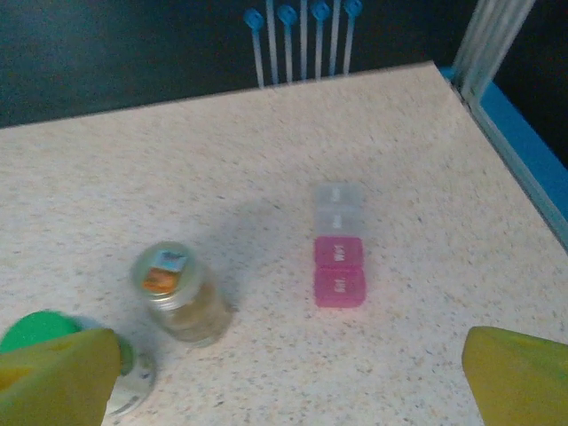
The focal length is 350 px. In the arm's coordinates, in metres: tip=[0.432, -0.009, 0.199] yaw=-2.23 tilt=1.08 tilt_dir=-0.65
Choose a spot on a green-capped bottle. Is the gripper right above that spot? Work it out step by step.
Green-capped bottle: pixel (40, 333)
Where the gripper would land: (296, 417)
Offset right in the picture ≈ -0.129 m
Offset up in the picture ≈ 0.028 m
Picture right, in the arm's axes = (cos(yaw), sin(yaw)) = (cos(-2.23), sin(-2.23)) = (-0.612, -0.790)
Picture up, in the arm's axes = (-sin(yaw), cos(yaw)) = (0.790, -0.612)
Move = offset right * picture right + offset up * picture up = -0.129 * (-0.612, -0.790) + 0.028 * (0.790, -0.612) = (0.101, 0.085) m
Target = tip + move = (0.432, -0.009) + (0.101, 0.085) = (0.533, 0.076) m
Distance to move = sqrt(0.101^2 + 0.085^2) = 0.132 m
Lined up (within 0.02 m)? 0.132 >= 0.02, so no
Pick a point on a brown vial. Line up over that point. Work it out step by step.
Brown vial: pixel (180, 293)
Where the gripper would land: (296, 417)
Offset right in the picture ≈ -0.065 m
Offset up in the picture ≈ 0.055 m
Picture right, in the arm's axes = (cos(yaw), sin(yaw)) = (cos(-2.23), sin(-2.23)) = (-0.612, -0.790)
Picture up, in the arm's axes = (-sin(yaw), cos(yaw)) = (0.790, -0.612)
Move = offset right * picture right + offset up * picture up = -0.065 * (-0.612, -0.790) + 0.055 * (0.790, -0.612) = (0.083, 0.018) m
Target = tip + move = (0.432, -0.009) + (0.083, 0.018) = (0.515, 0.009) m
Distance to move = sqrt(0.083^2 + 0.018^2) = 0.085 m
Already lined up (within 0.02 m)? 0.085 >= 0.02, so no
